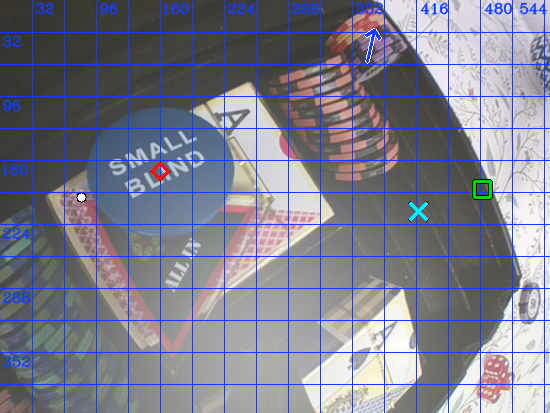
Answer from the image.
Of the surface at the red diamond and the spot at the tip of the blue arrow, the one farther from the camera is the spot at the tip of the blue arrow.
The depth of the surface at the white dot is 9 centimeters.
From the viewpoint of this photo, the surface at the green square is 15 centimeters away.
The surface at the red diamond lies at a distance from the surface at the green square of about 17 centimeters.
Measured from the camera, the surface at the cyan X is 14 centimeters away.
